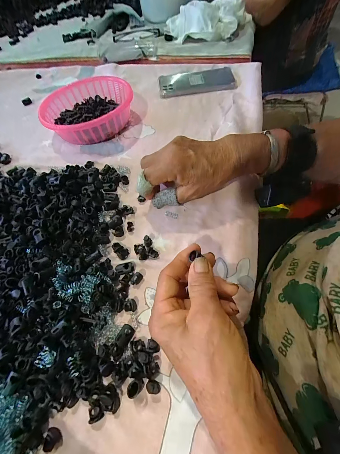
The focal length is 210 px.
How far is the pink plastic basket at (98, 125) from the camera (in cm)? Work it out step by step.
Edges: (37, 110), (130, 110)
Physical size ≈ 18.2 cm
Size in the image = 130 - 37 = 93 px
Depth = focal length · physical size / size in the image = 210 · 18.2 / 93 = 41.1 cm
